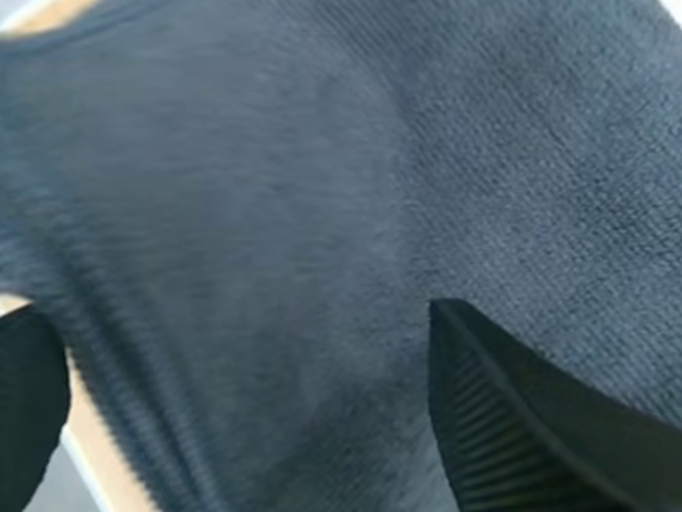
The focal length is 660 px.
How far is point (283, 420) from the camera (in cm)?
21.2
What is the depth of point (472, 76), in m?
0.210
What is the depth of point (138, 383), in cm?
22.0
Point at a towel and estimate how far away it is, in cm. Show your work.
Pixel: (339, 169)
Edges: (132, 464), (680, 27)
Span in pixels = sqrt((680 - 132)**2 + (464 - 27)**2) = 701 px
Real span ~ 22.7 cm
Depth = focal length * real span / span in pixels = 660 * 22.7 / 701 = 21.4 cm
